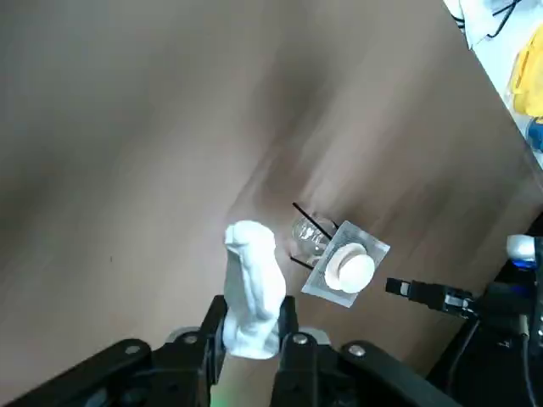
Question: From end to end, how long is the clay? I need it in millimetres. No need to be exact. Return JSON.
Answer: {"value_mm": 60}

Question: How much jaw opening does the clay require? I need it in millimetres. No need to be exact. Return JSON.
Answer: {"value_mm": 27}

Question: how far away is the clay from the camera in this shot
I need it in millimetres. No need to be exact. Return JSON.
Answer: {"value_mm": 135}

